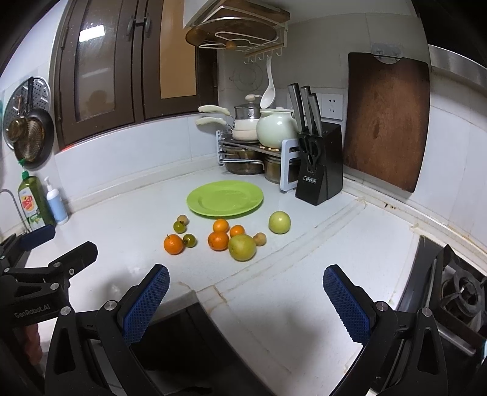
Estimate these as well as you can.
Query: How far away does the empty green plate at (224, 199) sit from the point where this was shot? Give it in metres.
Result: approx. 0.555 m
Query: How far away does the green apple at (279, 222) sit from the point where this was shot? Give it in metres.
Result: approx. 0.393 m
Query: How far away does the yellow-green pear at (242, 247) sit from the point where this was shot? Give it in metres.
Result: approx. 0.323 m
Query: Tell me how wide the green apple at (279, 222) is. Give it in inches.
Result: approx. 1.9 in
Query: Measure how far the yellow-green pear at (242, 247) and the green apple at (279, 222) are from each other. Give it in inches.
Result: approx. 4.4 in
